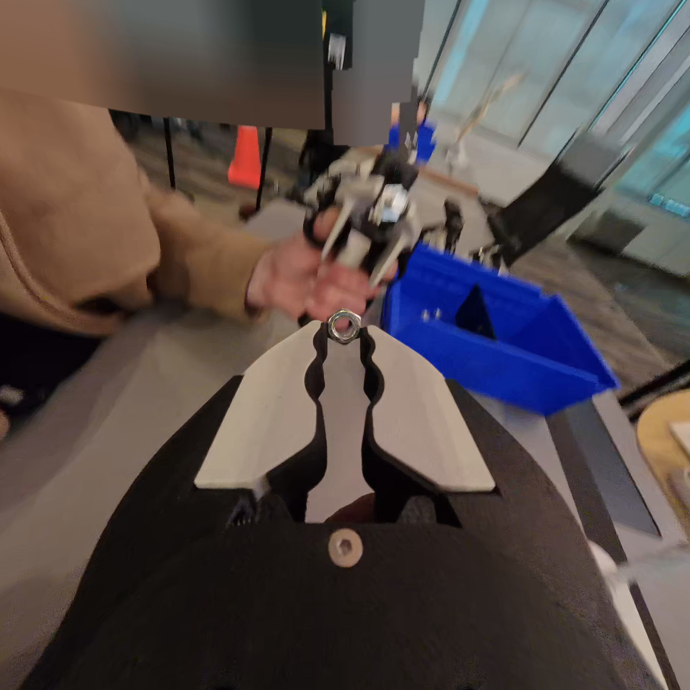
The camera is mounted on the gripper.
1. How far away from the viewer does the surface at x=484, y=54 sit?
About 3655 millimeters.
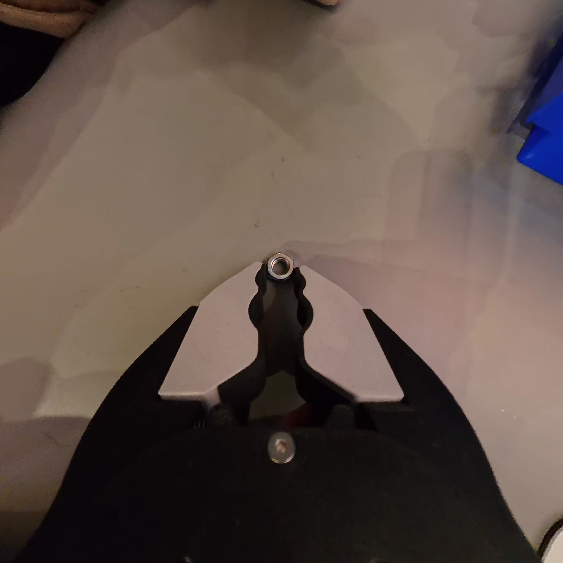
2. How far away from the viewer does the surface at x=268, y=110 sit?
About 169 millimeters.
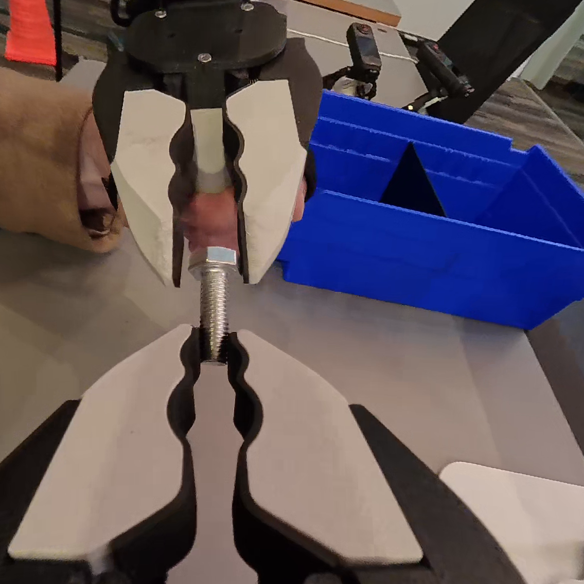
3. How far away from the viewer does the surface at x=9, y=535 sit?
About 53 millimeters.
